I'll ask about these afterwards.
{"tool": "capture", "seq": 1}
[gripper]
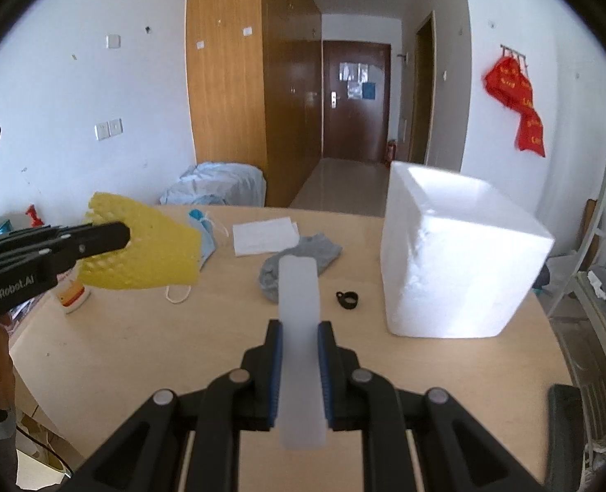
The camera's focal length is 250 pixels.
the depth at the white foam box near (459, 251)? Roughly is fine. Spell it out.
One hundred ninety-six millimetres
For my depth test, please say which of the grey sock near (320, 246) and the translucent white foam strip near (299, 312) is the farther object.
The grey sock
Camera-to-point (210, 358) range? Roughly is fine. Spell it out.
Two hundred fifty-one millimetres
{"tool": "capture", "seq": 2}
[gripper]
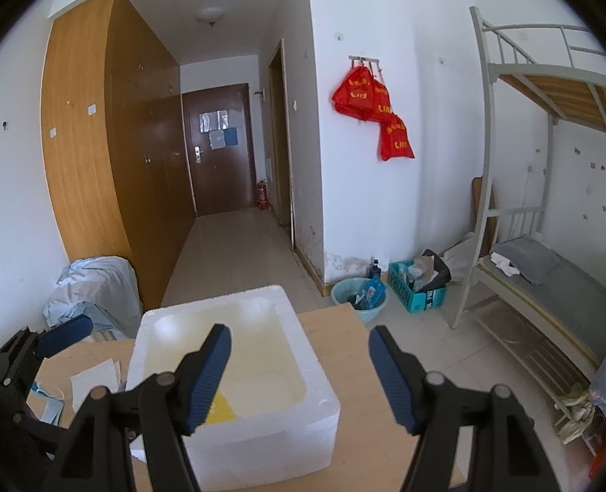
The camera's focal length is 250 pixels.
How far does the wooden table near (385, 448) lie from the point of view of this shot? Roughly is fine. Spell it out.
Two hundred twenty-five millimetres
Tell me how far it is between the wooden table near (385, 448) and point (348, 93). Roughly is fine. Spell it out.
One thousand four hundred twenty-seven millimetres
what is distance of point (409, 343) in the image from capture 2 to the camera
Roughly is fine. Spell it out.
One thousand two hundred seventy-six millimetres
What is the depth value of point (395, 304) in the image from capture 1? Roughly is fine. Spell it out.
Two hundred fifty-six millimetres
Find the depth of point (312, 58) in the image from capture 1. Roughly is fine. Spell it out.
Two thousand five hundred fourteen millimetres
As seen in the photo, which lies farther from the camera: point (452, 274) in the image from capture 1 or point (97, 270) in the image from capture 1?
Point (452, 274) in the image from capture 1
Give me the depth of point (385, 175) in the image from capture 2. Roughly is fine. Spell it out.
One thousand five hundred twenty millimetres
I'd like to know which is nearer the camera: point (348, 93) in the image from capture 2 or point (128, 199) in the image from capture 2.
Point (348, 93) in the image from capture 2
